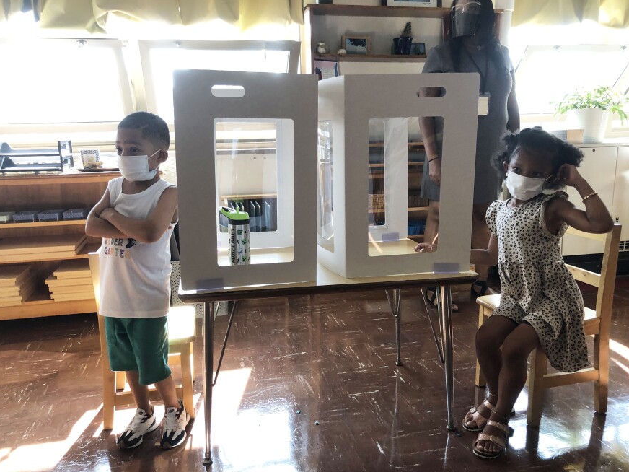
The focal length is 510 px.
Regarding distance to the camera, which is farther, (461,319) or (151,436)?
(461,319)

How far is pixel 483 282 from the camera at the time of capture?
3.32 metres

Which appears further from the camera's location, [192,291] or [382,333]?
[382,333]

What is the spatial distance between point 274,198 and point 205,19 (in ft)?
6.74

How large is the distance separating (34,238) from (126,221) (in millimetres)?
1761

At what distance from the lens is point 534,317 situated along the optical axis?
162 centimetres

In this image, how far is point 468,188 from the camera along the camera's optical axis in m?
1.48

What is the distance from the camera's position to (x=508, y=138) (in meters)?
1.72

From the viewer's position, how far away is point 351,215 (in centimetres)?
143

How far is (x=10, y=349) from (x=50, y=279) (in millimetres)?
407

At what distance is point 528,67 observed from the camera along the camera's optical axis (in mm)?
3885

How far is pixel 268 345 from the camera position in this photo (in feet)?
8.28

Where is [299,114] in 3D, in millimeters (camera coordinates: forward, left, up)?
(1341, 39, 319)

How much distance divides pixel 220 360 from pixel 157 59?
2128 millimetres

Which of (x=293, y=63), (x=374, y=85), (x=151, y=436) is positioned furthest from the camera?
(x=293, y=63)

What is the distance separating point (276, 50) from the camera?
3122 millimetres

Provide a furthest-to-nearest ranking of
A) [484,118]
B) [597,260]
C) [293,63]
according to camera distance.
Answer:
[597,260] → [293,63] → [484,118]

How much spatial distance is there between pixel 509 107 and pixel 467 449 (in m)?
1.69

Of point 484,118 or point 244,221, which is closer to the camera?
point 244,221

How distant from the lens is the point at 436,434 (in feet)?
5.73

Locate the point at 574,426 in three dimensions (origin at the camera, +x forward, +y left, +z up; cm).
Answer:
(179, -91, -67)

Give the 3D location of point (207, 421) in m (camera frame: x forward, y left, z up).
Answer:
(1.58, 0.33, -0.57)

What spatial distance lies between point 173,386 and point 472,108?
1.32 meters
